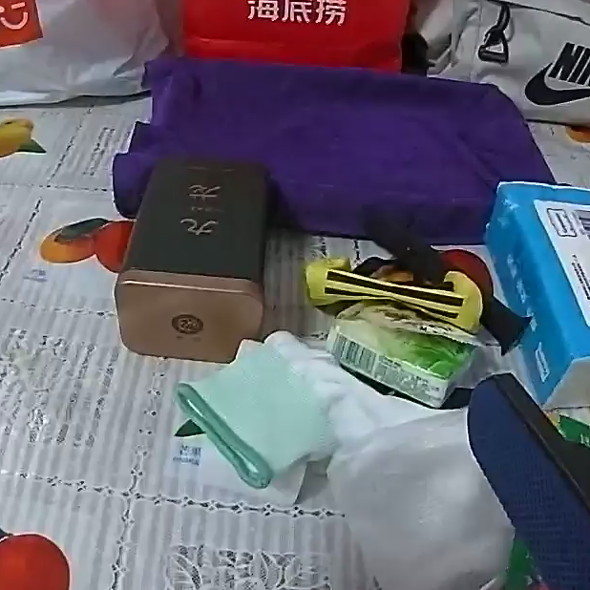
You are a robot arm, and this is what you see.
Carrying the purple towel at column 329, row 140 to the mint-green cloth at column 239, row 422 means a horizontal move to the left in the frame.
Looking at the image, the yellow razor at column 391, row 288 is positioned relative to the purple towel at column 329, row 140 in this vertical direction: down.
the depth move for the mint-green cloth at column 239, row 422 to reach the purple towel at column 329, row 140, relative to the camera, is farther
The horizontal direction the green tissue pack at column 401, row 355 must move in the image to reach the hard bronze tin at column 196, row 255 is left.
